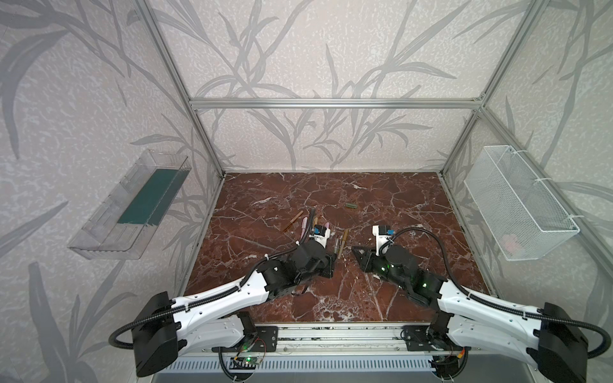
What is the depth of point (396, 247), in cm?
61.3
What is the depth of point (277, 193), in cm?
114.6
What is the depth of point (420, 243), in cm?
98.0
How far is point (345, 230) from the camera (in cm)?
100.6
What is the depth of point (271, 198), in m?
1.131
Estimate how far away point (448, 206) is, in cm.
110.7
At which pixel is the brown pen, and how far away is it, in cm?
(299, 213), 107.1 cm
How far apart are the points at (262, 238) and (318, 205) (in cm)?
29.2
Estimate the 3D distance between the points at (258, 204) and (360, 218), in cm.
48.2
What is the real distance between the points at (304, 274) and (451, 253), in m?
0.665
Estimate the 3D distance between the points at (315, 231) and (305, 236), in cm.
10.4
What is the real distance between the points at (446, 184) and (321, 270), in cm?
92.8
